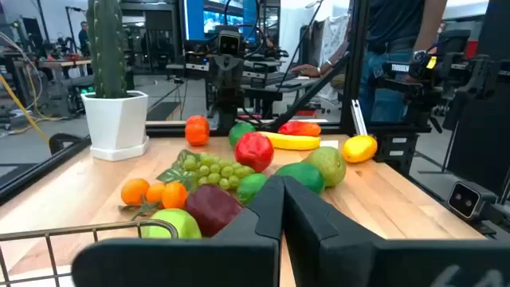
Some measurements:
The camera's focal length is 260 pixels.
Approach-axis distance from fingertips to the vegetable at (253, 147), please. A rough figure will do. Estimated 15 inches.
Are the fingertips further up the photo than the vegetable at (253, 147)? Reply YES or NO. NO.
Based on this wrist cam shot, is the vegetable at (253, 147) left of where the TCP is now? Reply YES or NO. YES.
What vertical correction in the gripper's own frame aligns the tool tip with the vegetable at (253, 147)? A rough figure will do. Move 5 inches down.
